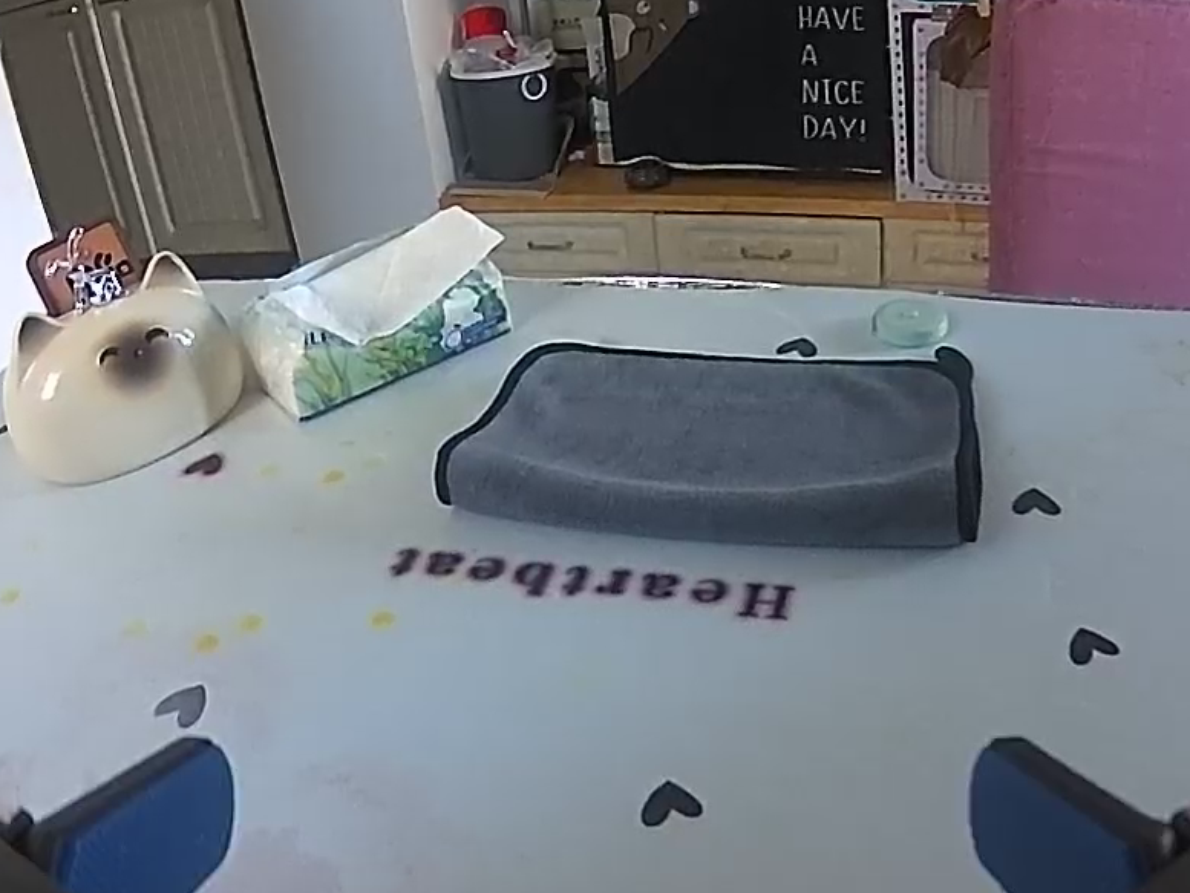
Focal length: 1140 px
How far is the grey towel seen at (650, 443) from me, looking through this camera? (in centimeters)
67.8 cm.
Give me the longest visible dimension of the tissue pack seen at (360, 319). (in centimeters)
17.9 cm.
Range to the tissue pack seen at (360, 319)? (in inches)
29.9 in.
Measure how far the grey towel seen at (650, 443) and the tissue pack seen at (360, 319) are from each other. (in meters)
0.227 m.
